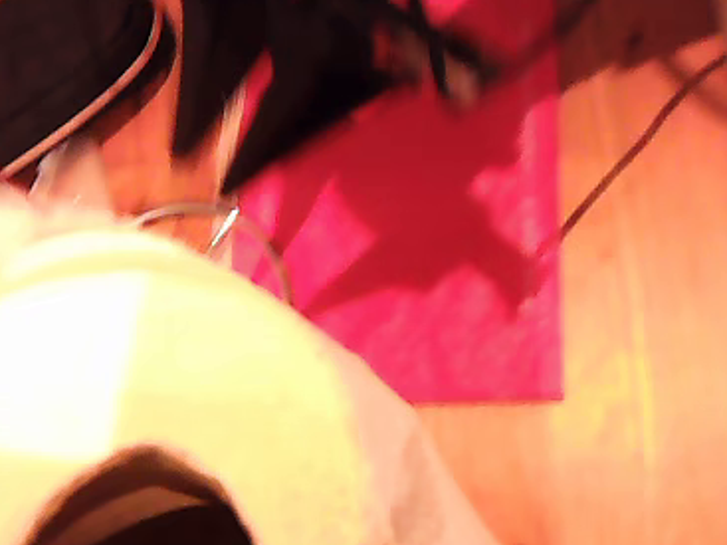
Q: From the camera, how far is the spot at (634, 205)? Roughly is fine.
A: Its depth is about 39 centimetres.
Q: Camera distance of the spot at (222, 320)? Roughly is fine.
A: Roughly 12 centimetres from the viewpoint.
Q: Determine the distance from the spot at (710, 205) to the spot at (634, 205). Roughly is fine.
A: That's roughly 3 centimetres.
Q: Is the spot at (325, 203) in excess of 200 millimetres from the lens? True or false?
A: True
